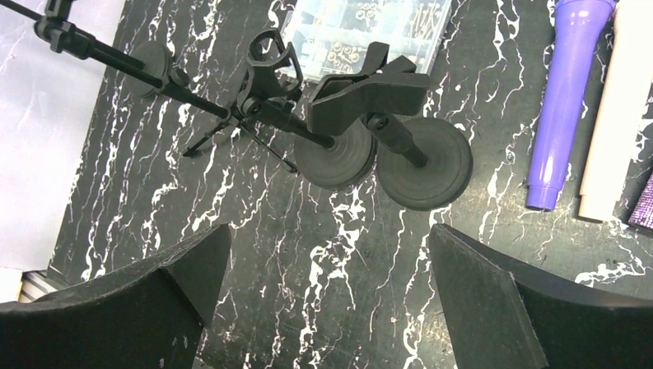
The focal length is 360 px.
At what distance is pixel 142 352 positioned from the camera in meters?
0.082

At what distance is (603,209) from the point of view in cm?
31.8

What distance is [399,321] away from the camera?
0.408m

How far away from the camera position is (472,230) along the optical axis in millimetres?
387

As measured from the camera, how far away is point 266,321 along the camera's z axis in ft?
1.589

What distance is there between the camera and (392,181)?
41.8cm

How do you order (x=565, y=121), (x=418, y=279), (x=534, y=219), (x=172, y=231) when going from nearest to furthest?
(x=565, y=121) < (x=534, y=219) < (x=418, y=279) < (x=172, y=231)

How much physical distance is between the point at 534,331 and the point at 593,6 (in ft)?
1.266

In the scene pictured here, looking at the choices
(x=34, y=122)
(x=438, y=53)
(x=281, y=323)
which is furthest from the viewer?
(x=34, y=122)

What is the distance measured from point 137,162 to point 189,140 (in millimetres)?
129

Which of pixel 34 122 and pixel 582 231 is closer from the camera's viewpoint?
pixel 582 231

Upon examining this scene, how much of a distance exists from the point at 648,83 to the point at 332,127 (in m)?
0.305

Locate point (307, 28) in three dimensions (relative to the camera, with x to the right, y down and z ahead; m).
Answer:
(-0.025, -0.211, 0.480)

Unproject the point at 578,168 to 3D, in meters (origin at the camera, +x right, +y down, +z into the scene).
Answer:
(0.253, -0.016, 0.351)

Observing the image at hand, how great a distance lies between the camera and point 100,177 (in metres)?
0.686

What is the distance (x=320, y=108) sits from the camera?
204mm

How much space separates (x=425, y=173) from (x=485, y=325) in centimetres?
31.9

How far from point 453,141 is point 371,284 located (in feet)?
0.630

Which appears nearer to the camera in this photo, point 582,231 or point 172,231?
point 582,231

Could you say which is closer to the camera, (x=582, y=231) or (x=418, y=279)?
(x=582, y=231)

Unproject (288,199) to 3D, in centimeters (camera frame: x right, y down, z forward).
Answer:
(-5.2, 2.0, 49.5)

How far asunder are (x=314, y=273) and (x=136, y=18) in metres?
0.622

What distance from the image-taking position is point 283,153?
510mm
